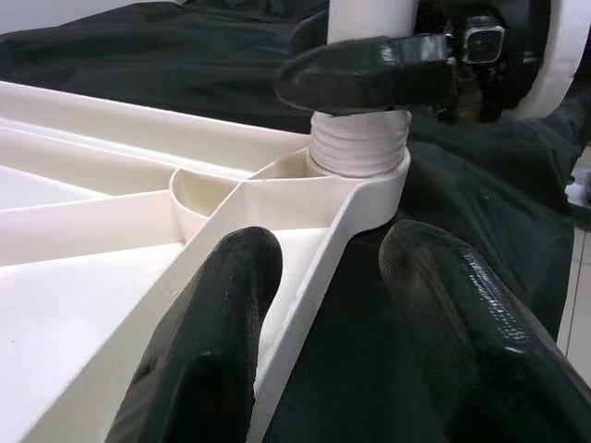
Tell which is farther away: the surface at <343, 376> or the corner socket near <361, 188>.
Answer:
The corner socket near <361, 188>
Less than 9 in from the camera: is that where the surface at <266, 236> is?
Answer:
Yes
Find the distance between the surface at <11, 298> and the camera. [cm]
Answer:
17.0 cm
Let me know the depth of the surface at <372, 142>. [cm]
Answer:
17.3 cm
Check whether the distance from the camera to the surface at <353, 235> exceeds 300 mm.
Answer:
No
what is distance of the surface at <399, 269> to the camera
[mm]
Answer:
88 mm
